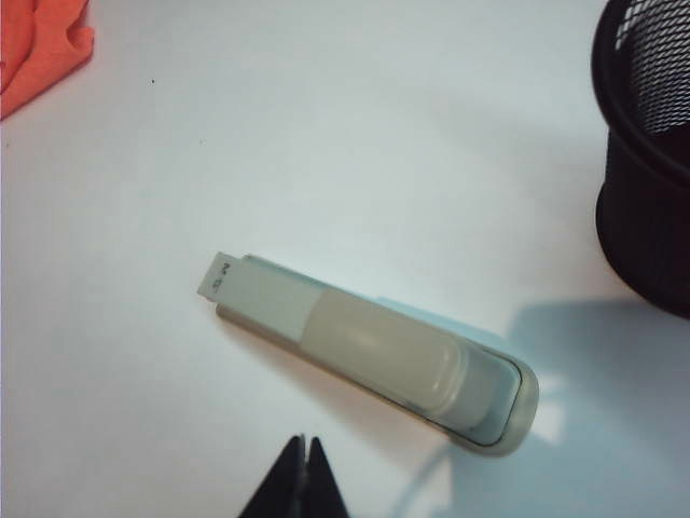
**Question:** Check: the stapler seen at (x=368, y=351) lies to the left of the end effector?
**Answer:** no

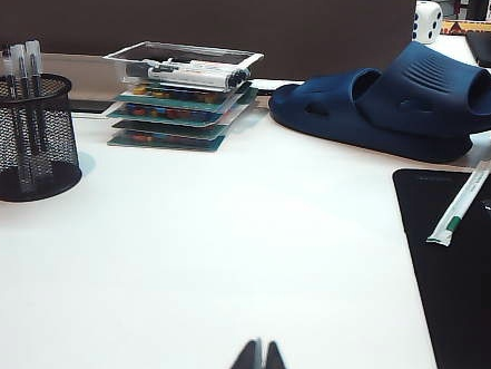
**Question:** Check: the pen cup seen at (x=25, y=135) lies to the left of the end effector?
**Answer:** yes

